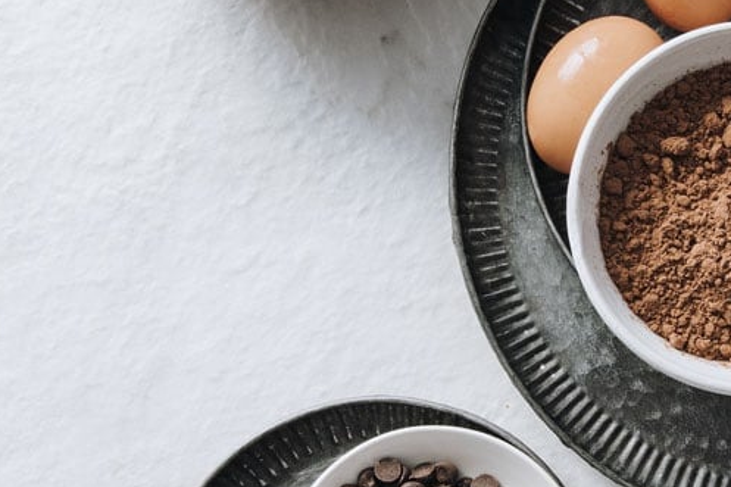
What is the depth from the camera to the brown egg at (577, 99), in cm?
65.4
